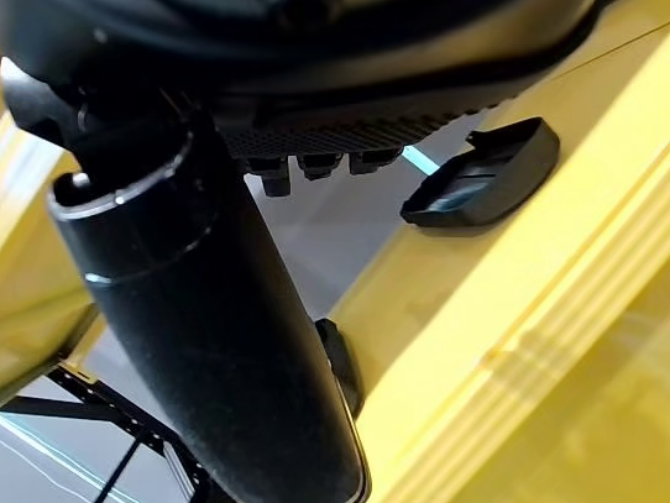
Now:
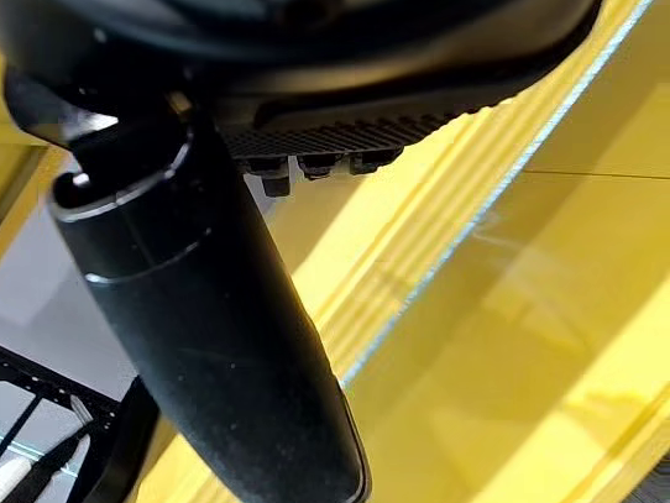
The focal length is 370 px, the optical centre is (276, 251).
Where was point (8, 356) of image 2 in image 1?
[115, 398]
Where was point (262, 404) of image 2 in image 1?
on the gripper
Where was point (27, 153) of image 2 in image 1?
hidden
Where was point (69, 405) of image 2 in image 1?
[162, 452]
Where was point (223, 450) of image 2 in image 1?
on the gripper
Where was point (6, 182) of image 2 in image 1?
hidden
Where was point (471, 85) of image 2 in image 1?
on the gripper
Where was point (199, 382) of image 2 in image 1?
on the gripper
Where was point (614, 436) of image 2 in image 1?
out of view
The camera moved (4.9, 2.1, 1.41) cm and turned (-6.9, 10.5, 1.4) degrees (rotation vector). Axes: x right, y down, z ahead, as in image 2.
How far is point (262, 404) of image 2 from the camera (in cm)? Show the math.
Match in image 1: it moves with the camera, so can't triangulate
Depth ≈ 7.4 cm
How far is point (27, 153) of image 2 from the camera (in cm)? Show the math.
Match in image 1: hidden, so can't triangulate
Depth ≈ 59.4 cm
